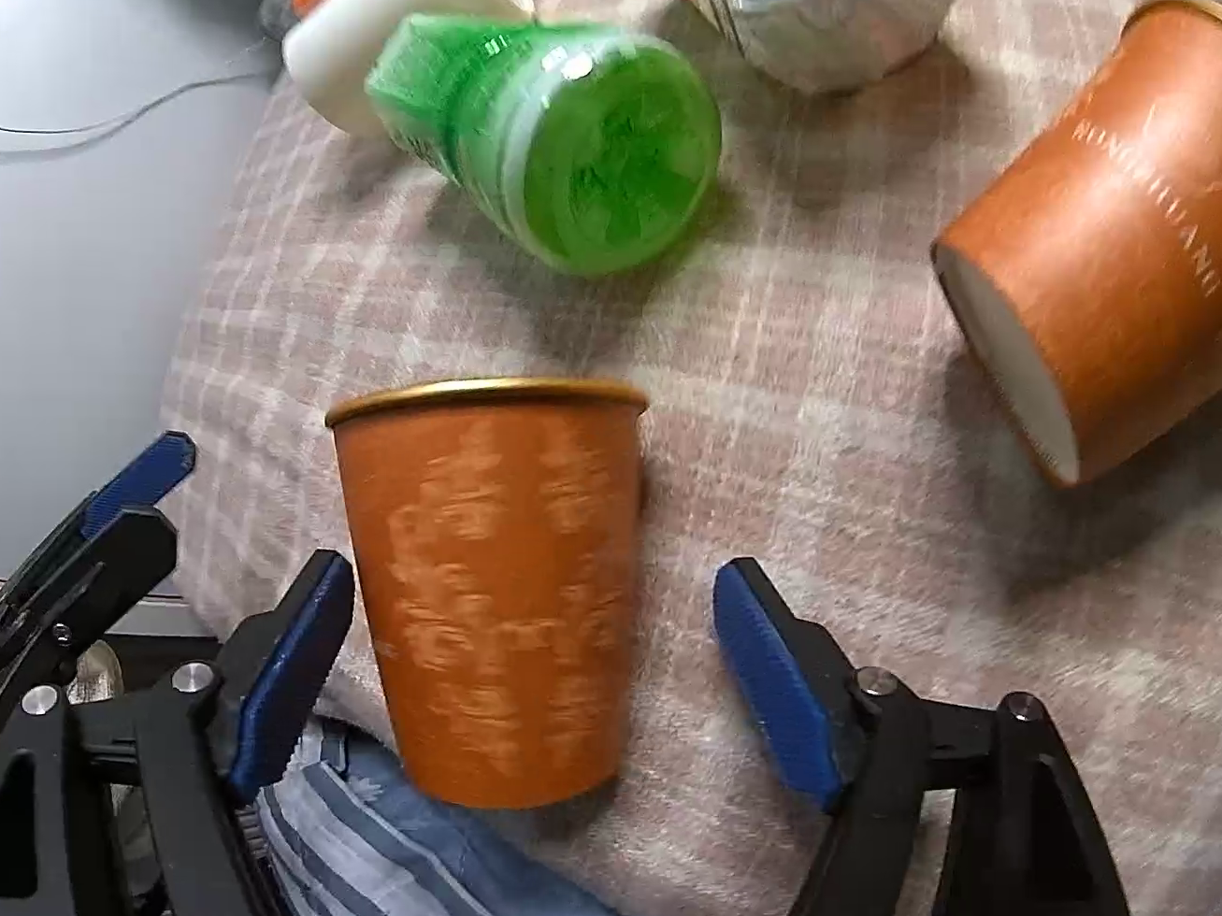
| the cup at (490, 498) est. width | 6 cm |
